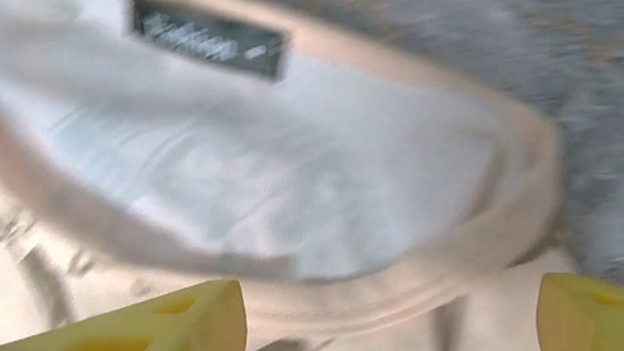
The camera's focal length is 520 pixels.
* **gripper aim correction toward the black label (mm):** left: 44, then up: 23
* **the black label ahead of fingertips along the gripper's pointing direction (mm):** 76
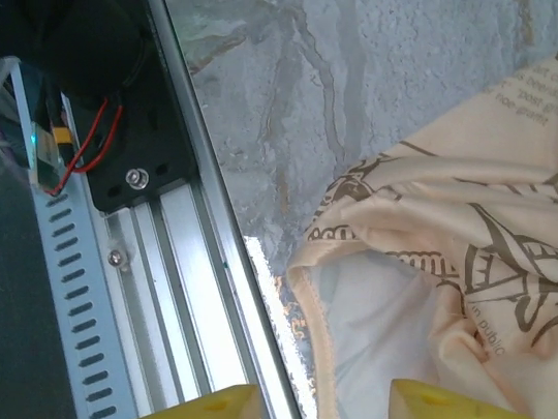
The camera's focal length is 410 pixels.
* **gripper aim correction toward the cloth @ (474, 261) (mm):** right: 59, then up: 0
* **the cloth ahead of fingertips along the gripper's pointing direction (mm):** 71
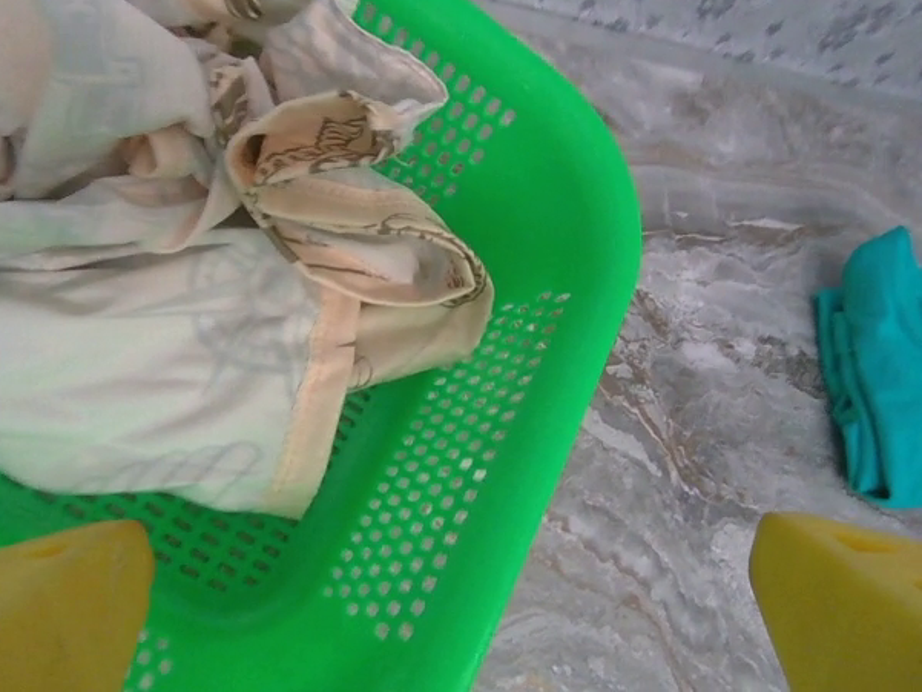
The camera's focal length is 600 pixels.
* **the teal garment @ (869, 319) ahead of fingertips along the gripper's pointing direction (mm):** 252
